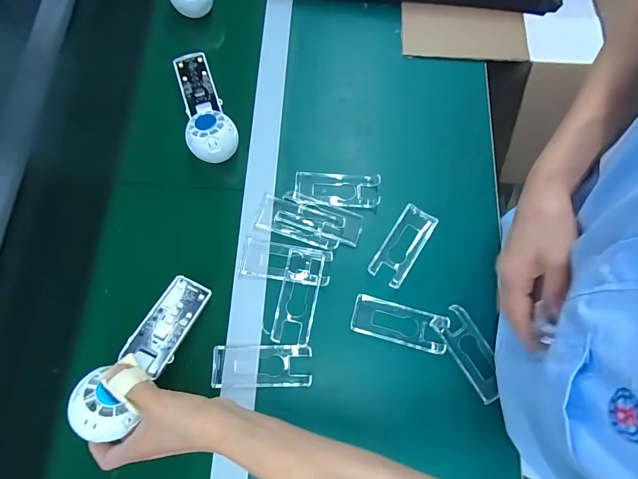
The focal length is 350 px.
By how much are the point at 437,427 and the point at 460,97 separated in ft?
1.467

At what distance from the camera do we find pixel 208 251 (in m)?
0.470

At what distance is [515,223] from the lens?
0.984ft

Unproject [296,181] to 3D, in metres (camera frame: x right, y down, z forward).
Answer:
(-0.030, -0.076, 0.462)

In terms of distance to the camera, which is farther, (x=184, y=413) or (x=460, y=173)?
(x=460, y=173)

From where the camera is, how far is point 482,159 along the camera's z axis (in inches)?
18.95

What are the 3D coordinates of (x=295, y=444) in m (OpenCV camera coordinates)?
(-0.019, 0.170, 0.292)

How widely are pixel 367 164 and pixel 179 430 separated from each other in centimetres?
36.8

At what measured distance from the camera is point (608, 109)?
287 millimetres

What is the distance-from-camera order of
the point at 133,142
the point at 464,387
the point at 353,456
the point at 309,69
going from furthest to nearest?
1. the point at 133,142
2. the point at 309,69
3. the point at 464,387
4. the point at 353,456

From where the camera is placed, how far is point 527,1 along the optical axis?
20.80 inches

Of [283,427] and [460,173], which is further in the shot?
[460,173]

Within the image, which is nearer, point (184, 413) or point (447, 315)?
point (184, 413)

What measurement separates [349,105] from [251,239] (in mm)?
250

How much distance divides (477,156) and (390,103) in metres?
0.146

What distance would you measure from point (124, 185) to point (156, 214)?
0.057 meters

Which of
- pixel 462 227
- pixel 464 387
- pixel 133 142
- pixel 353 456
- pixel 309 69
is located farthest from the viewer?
pixel 133 142

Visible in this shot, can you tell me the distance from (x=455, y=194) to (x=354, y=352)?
9.55 inches

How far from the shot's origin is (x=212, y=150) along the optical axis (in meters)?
0.438

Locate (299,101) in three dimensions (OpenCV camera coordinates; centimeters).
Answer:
(-2.9, -20.0, 51.0)

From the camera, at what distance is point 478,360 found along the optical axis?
403mm

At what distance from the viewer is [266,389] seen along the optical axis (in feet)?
1.283

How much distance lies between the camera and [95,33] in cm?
124.1
